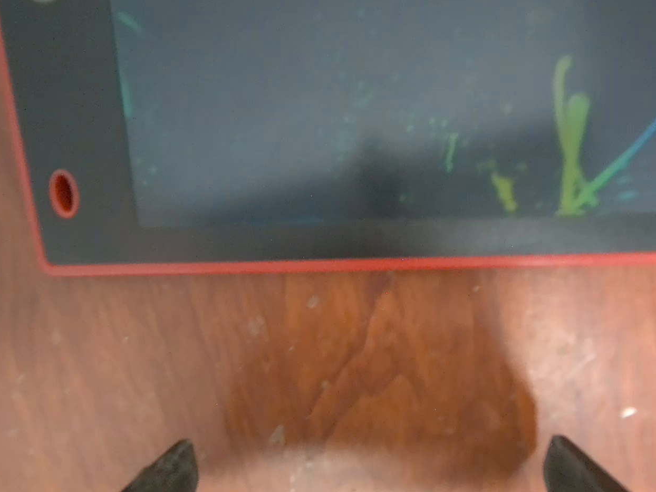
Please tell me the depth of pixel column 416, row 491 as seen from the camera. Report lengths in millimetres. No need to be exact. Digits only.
100
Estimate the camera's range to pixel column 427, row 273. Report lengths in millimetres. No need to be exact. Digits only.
91
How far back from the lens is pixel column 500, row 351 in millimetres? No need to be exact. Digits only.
90
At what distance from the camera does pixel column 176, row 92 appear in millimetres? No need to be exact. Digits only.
96
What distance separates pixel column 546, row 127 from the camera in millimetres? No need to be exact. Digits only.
80
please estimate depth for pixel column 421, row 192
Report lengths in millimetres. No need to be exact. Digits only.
87
